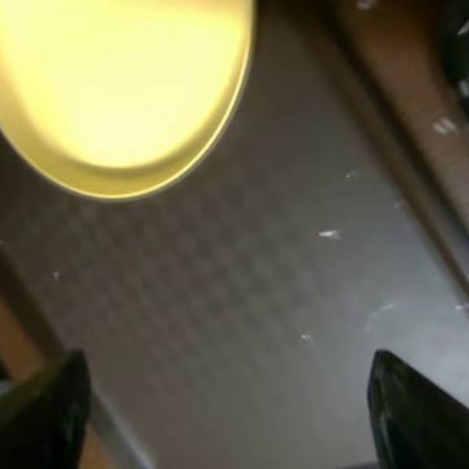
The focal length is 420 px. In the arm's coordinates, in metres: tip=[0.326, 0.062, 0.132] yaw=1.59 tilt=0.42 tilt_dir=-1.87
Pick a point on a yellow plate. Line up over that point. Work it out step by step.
Yellow plate: at (111, 76)
Going straight down, the gripper lands at: (331, 224)
Error right in the image ≈ -0.131 m
Error up in the image ≈ 0.076 m
Image right, in the arm's axes = (cos(yaw), sin(yaw)) = (cos(1.59), sin(1.59)) = (-0.019, 1.000)
Image up, in the arm's axes = (-sin(yaw), cos(yaw)) = (-1.000, -0.019)
Move = error right × image right + error up × image up = -0.131 × (-0.019, 1.000) + 0.076 × (-1.000, -0.019) = (-0.074, -0.132) m
New position = tip + move = (0.326, 0.062) + (-0.074, -0.132) = (0.252, -0.070) m
Distance to move = √((-0.074)² + (-0.132)²) = 0.151 m
Already lined up (within 0.02 m)? 0.151 ≥ 0.02, so no
